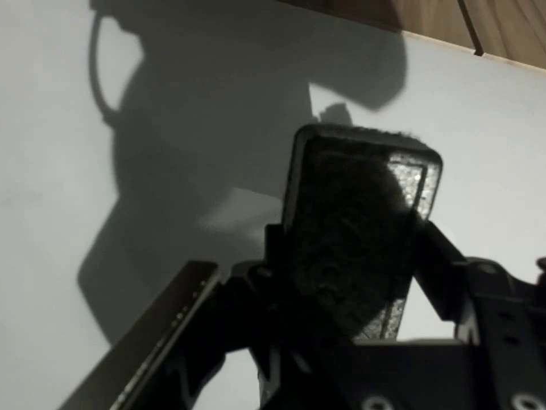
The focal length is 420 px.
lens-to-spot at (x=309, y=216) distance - 15.5 centimetres.
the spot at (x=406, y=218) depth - 15.7 centimetres.
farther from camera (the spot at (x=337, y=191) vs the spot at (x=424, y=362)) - The spot at (x=337, y=191).
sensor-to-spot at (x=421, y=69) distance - 44.4 centimetres.
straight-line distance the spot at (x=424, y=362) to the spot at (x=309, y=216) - 7.5 centimetres.
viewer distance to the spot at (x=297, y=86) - 39.2 centimetres.
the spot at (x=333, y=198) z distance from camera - 15.4 centimetres.
